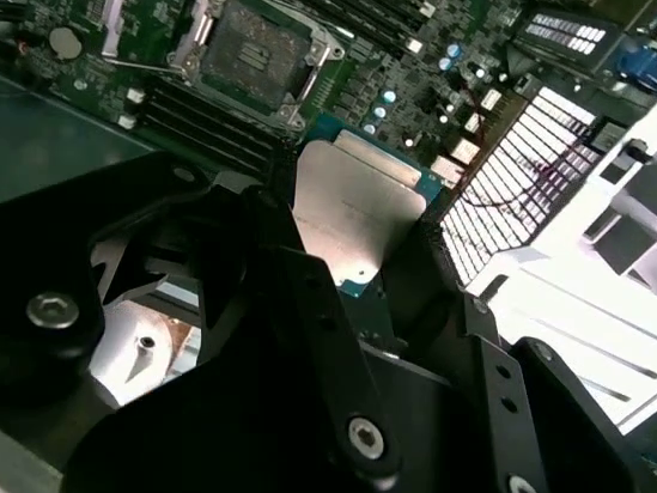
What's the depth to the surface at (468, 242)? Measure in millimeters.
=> about 290 millimeters
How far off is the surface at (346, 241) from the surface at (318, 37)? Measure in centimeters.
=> about 20.4 centimeters
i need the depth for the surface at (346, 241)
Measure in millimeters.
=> about 153 millimeters
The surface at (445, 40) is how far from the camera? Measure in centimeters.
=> about 30.8 centimeters
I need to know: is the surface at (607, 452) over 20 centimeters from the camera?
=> no
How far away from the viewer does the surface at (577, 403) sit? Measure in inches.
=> about 3.8 inches
